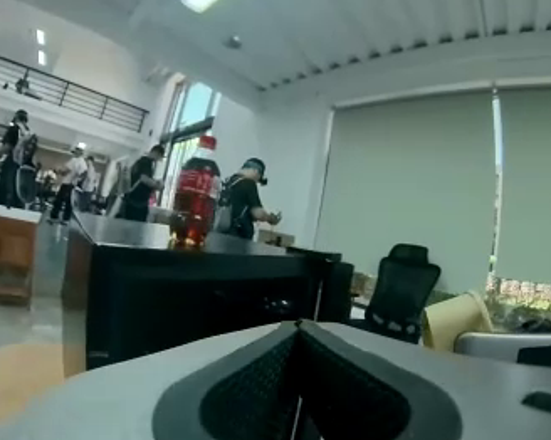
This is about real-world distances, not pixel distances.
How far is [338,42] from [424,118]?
1.137m

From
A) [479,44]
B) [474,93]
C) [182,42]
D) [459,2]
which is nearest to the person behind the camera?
[459,2]

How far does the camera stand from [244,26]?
2075mm

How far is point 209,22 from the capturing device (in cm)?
206.1

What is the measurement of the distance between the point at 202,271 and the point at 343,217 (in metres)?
2.466

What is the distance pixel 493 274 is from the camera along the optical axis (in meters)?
1.647

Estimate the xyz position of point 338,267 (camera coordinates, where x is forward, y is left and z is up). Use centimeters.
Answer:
(46.3, -11.7, -9.0)

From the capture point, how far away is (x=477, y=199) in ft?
5.804

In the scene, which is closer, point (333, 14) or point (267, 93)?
point (333, 14)

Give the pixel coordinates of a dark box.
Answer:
[188,294]

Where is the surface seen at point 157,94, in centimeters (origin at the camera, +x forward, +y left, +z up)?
(548.8, 294.3, 302.1)

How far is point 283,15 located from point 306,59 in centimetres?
67.3

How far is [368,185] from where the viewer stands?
246.5 cm

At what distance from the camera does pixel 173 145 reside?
5.137 m

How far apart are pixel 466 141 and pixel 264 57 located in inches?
90.47

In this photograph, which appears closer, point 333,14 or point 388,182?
point 333,14

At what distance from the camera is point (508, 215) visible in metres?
1.599

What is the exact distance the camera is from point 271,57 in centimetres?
256.7

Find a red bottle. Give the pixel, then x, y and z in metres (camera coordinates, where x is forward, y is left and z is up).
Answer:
(192, 193), at (0.345, 0.116, 0.035)
